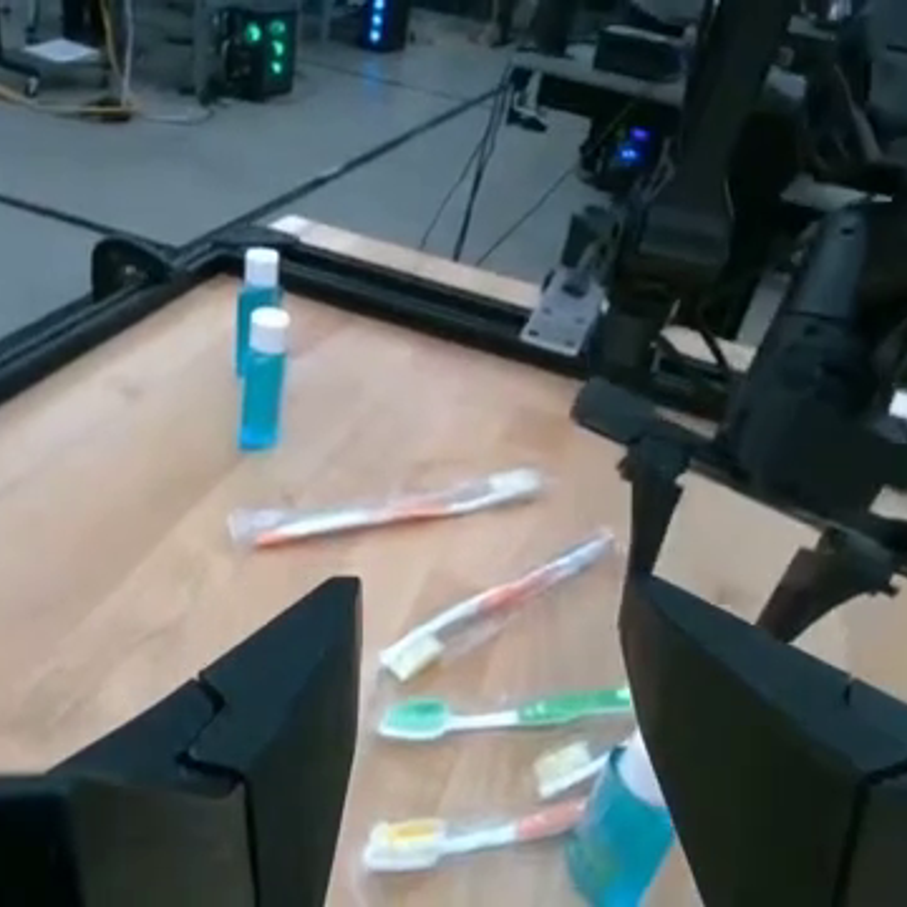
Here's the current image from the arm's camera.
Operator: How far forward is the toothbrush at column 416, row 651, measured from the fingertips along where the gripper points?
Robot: 10 in
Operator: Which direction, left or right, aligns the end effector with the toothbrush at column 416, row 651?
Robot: Left
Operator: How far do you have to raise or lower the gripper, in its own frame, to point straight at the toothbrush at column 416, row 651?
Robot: 7 in down
